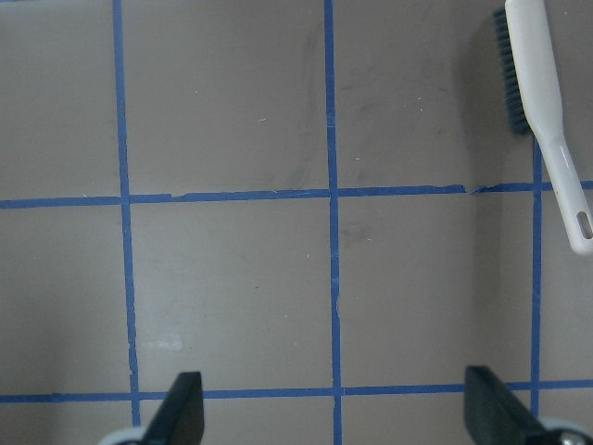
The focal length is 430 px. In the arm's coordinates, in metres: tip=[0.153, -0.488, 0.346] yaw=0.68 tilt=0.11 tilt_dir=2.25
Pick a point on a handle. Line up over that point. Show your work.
Handle: at (573, 204)
Going straight down, the gripper lands at: (311, 273)
Offset right in the image ≈ 0.256 m
Offset up in the image ≈ 0.071 m
Image right, in the arm's axes = (cos(yaw), sin(yaw)) = (cos(0.68), sin(0.68)) = (0.778, 0.629)
Image up, in the arm's axes = (-sin(yaw), cos(yaw)) = (-0.629, 0.778)
Move = offset right × image right + offset up × image up = 0.256 × (0.778, 0.629) + 0.071 × (-0.629, 0.778) = (0.155, 0.216) m
Target = tip + move = (0.153, -0.488) + (0.155, 0.216) = (0.308, -0.272) m
Distance to move = √(0.155² + 0.216²) = 0.266 m
Lined up already (within 0.02 m)? 0.266 ≥ 0.02, so no
